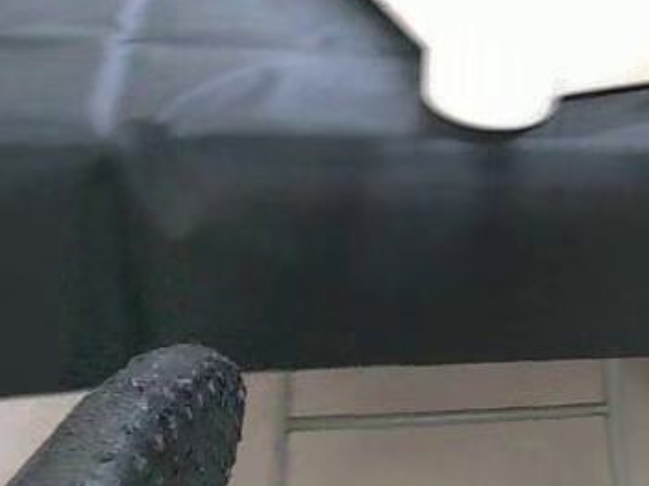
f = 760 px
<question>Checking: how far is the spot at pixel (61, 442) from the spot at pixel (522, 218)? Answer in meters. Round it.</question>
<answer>~0.20 meters</answer>
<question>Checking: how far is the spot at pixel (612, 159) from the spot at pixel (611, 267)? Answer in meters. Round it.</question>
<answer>~0.04 meters</answer>
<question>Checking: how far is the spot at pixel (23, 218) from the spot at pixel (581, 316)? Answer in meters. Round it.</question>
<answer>~0.19 meters</answer>
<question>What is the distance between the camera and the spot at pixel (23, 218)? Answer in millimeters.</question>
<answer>~248 millimeters</answer>
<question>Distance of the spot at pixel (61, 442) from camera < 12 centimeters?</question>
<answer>yes</answer>
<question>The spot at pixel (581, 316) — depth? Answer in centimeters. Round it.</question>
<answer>~27 centimeters</answer>
